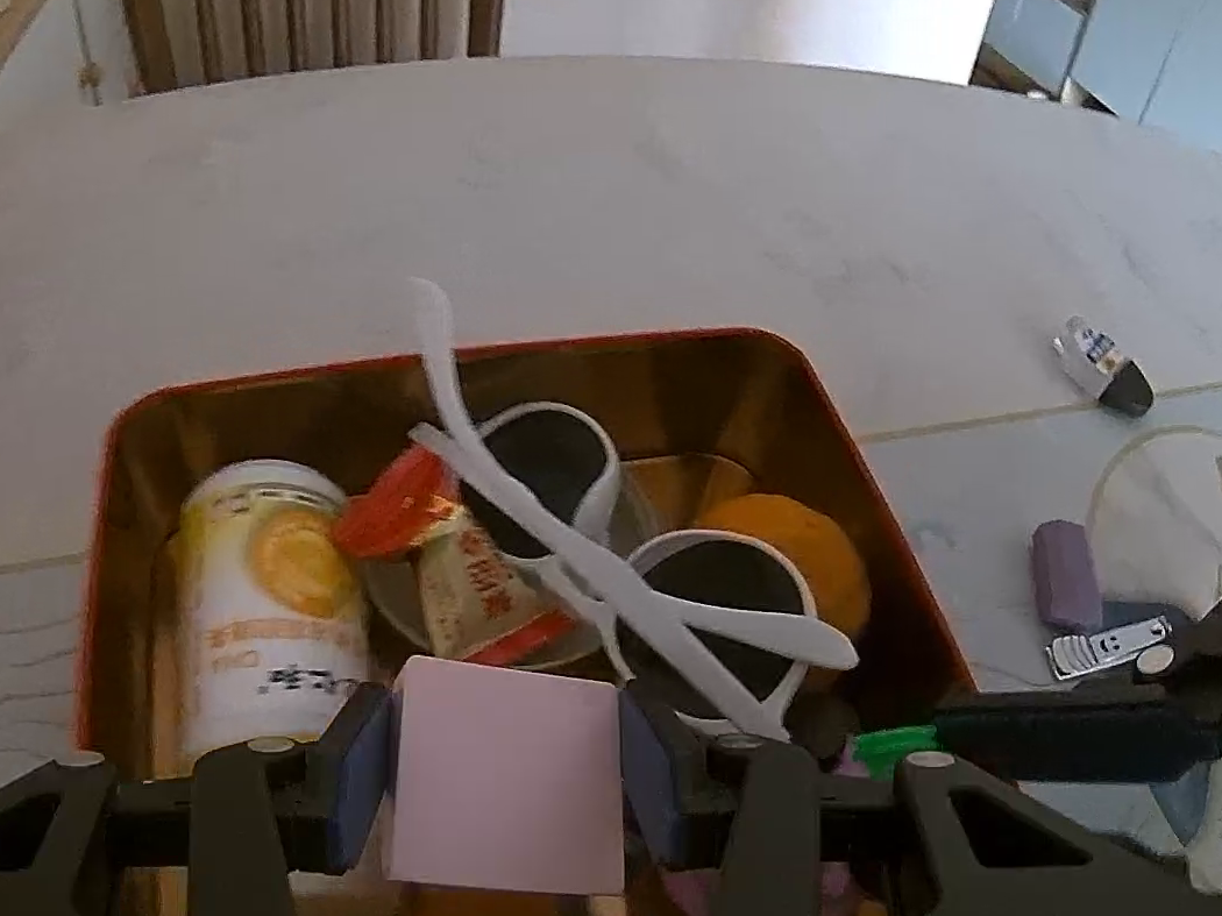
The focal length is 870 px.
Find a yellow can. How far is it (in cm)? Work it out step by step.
Location: (270, 605)
Endpoints: (183, 609), (365, 603)
Size in the image = √((365 - 183)² + (609 - 603)²) = 182 px
Physical size ≈ 4.1 cm
Depth = focal length · physical size / size in the image = 870 · 4.1 / 182 = 19.6 cm
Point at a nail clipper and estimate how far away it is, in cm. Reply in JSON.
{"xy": [1106, 646], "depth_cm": 23.4}
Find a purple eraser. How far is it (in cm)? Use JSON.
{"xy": [1065, 576], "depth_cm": 24.1}
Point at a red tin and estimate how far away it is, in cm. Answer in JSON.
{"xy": [844, 492], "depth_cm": 20.6}
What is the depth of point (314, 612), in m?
0.183
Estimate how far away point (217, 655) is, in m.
0.172
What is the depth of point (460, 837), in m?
0.135
